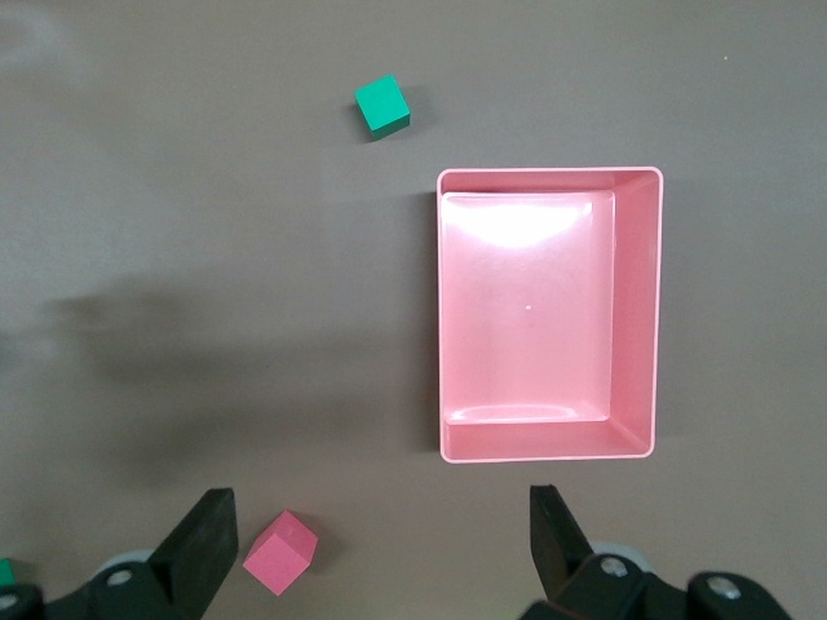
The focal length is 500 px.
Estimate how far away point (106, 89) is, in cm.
60.8
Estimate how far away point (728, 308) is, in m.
0.646
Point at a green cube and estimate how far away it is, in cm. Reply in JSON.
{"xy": [381, 107], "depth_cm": 56.7}
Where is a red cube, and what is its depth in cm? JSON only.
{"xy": [281, 550], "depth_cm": 60.8}
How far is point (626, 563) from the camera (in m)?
0.104
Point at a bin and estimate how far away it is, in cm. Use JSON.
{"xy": [633, 310], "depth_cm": 59.6}
